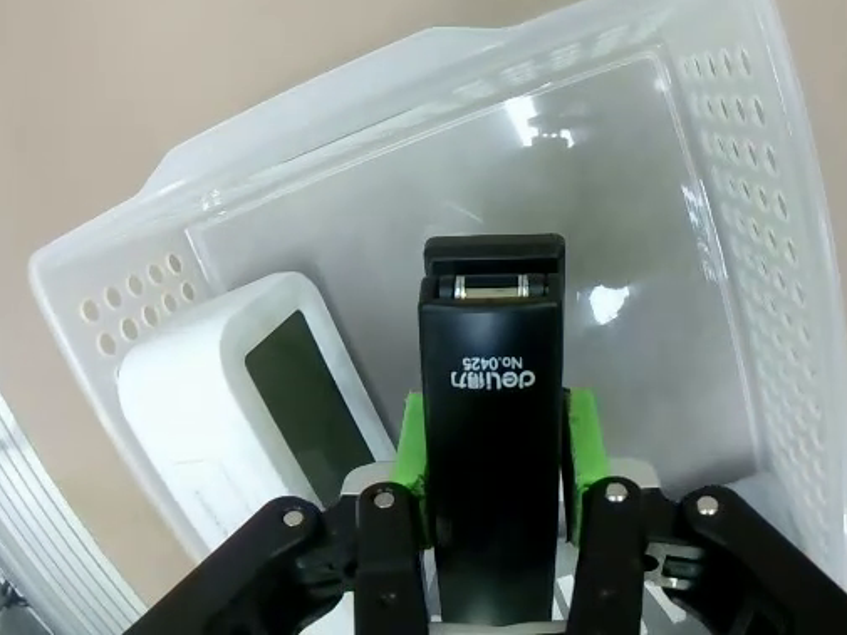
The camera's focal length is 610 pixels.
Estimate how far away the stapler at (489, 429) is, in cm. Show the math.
Real span: about 2.7 cm
Edges: (426, 429), (561, 429)
Span in pixels = 561 - 426 = 135 px
Distance = focal length * real span / span in pixels = 610 * 2.7 / 135 = 12.2 cm
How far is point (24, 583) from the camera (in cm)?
56.0
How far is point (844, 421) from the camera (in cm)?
13.4
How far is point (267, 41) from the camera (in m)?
0.20
